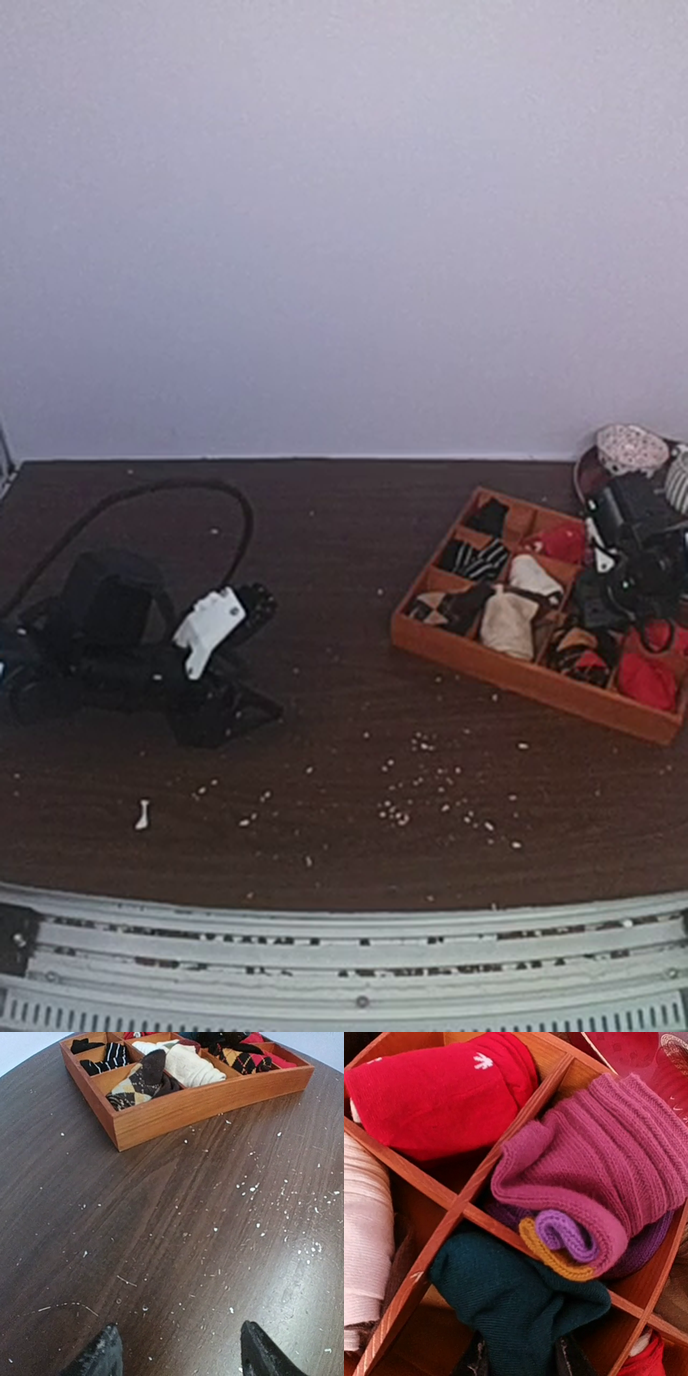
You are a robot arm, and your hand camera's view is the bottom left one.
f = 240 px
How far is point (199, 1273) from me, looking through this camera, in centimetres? 19.2 centimeters
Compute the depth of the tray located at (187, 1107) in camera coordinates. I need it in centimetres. 25.4 centimeters
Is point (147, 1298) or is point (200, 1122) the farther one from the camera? point (200, 1122)
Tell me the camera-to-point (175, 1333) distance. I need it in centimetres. 16.7 centimeters
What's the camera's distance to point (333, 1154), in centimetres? 27.0 centimeters
